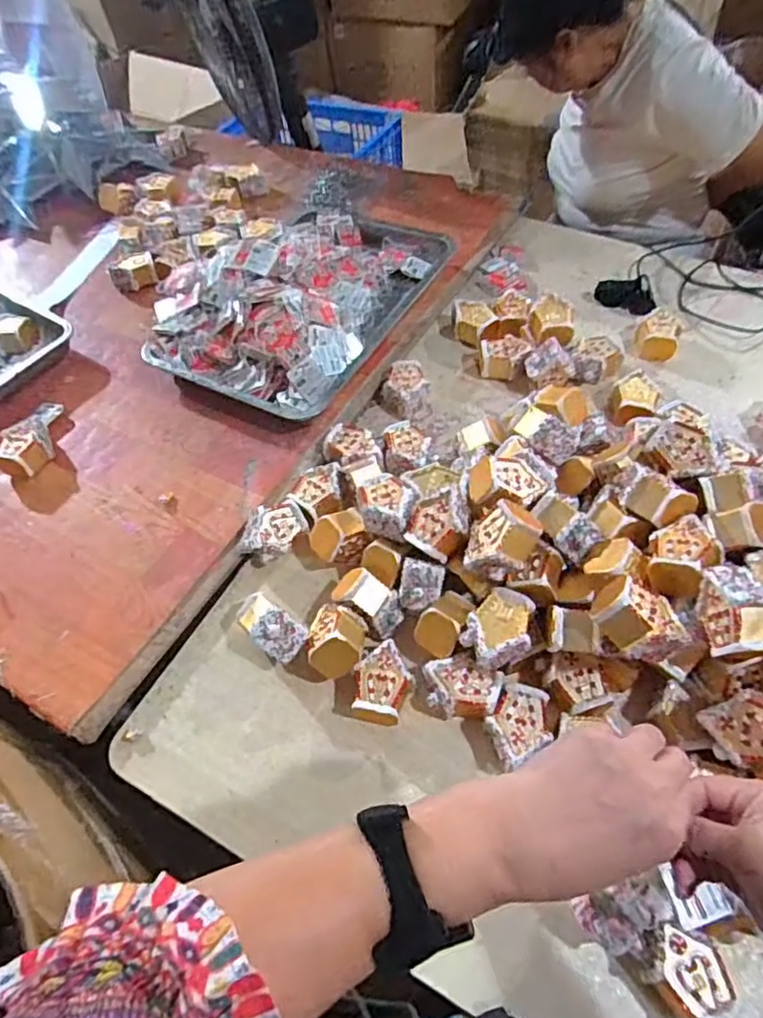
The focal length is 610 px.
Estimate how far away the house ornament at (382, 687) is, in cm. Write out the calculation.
Opposite edges: (388, 639), (388, 725)
Real span ~ 9.6 cm
Apparent span = 725 - 639 = 86 px
Distance = focal length * real span / apparent span = 610 * 9.6 / 86 = 68.1 cm
